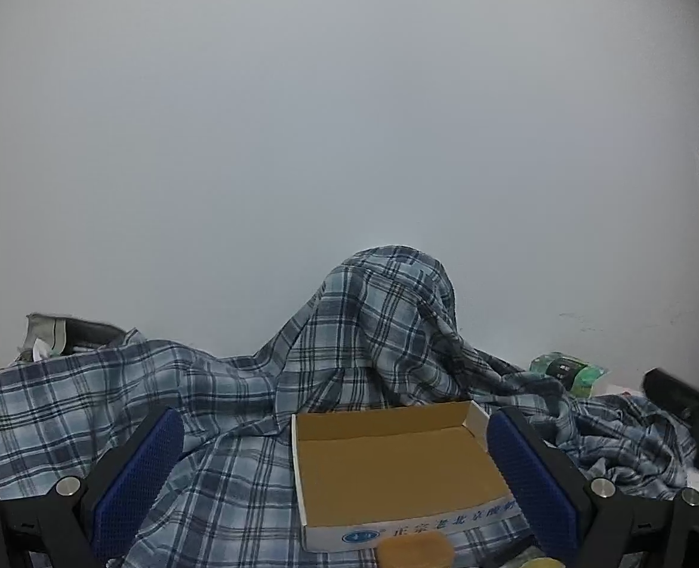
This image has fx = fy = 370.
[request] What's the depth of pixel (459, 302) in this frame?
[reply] About 61.6 centimetres from the camera.
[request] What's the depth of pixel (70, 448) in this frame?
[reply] About 25.7 centimetres from the camera.
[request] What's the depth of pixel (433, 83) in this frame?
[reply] About 53.8 centimetres from the camera.
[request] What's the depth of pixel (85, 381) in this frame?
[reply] About 32.1 centimetres from the camera.
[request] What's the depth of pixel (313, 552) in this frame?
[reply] About 25.2 centimetres from the camera.
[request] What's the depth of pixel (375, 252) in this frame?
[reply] About 48.5 centimetres from the camera.
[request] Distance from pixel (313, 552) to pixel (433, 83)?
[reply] Around 65.5 centimetres.
